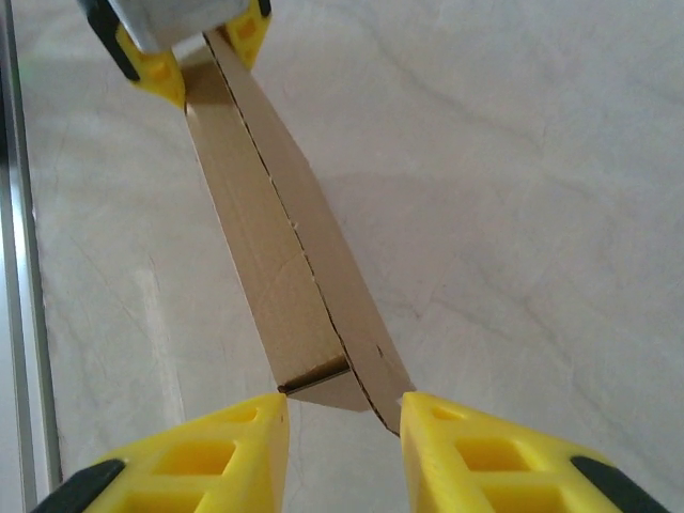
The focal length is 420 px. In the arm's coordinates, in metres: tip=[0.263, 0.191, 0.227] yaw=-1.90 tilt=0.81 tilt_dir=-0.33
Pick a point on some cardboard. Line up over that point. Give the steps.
Cardboard: at (333, 357)
Where the gripper would land: (343, 414)
Gap right in the image ≈ -0.003 m
Gap up in the image ≈ 0.019 m
Image right, in the arm's axes = (cos(yaw), sin(yaw)) = (cos(-1.90), sin(-1.90)) = (-0.323, -0.946)
Image up, in the arm's axes = (-sin(yaw), cos(yaw)) = (0.946, -0.323)
Move = gap right × image right + gap up × image up = -0.003 × (-0.323, -0.946) + 0.019 × (0.946, -0.323) = (0.019, -0.003) m
Target = tip + move = (0.263, 0.191) + (0.019, -0.003) = (0.282, 0.188) m
Distance to move = √(0.019² + (-0.003)²) = 0.019 m
Lined up to begin with (within 0.02 m)? 0.019 < 0.02, so yes
